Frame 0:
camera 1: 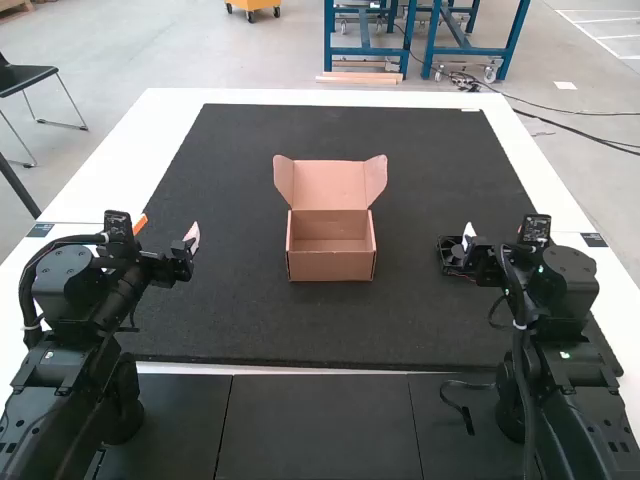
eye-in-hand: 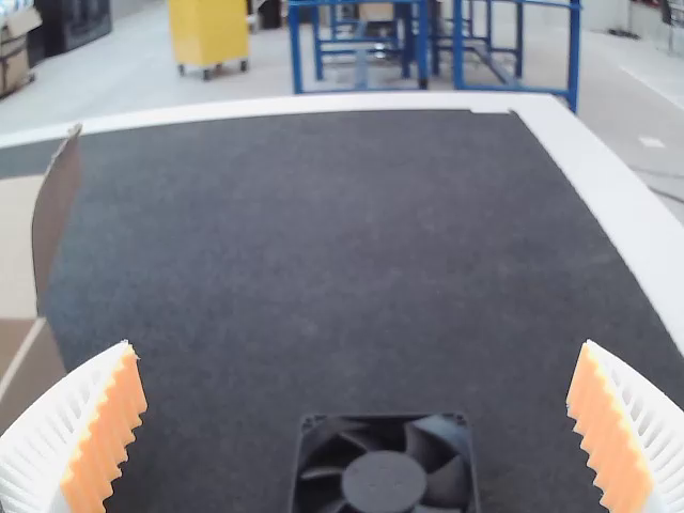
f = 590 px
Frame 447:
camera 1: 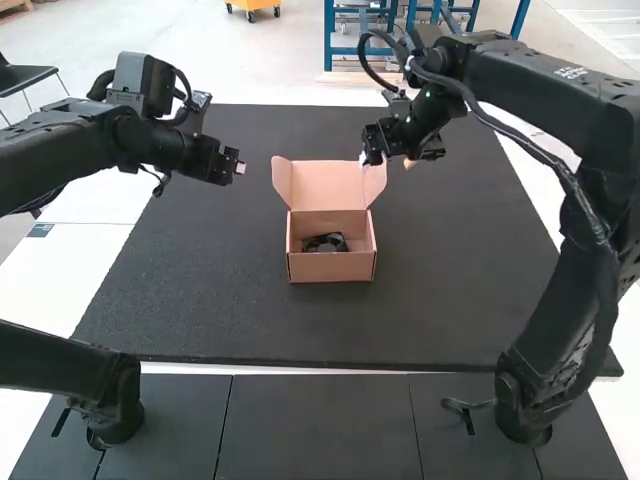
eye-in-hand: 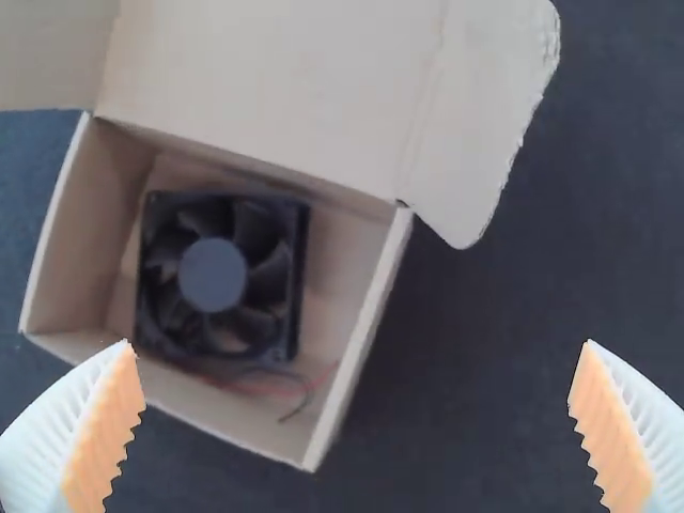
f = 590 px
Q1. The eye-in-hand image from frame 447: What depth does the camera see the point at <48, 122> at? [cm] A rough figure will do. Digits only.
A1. 37

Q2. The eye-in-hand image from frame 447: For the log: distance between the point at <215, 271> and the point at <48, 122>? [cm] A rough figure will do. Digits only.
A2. 19

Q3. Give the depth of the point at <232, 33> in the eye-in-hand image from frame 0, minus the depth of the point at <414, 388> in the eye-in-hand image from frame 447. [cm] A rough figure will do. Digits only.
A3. 402

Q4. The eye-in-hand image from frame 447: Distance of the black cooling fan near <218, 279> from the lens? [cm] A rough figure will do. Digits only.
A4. 32

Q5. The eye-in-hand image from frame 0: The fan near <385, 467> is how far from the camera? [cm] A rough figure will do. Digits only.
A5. 29

